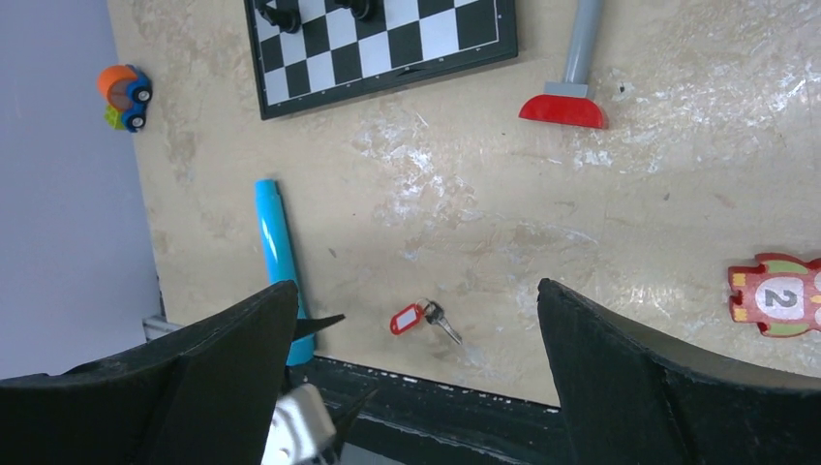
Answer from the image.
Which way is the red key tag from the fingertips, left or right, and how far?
left 8mm

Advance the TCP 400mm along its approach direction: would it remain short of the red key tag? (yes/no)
no

